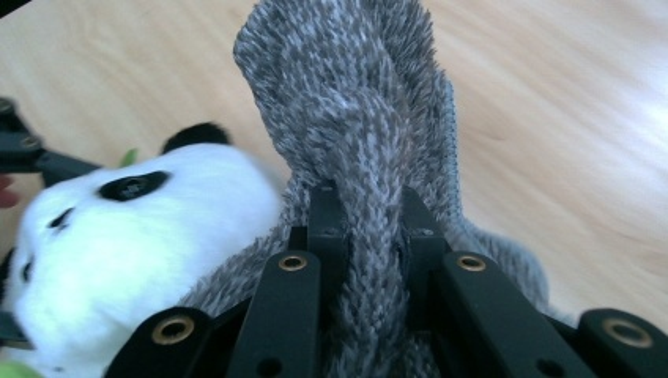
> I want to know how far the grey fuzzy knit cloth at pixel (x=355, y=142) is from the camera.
8.9 cm
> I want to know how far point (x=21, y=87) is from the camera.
28.8 cm
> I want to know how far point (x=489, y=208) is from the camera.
20.8 cm
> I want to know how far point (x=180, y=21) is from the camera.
29.9 cm
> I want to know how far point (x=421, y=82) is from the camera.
12.6 cm
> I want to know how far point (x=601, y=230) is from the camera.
19.6 cm
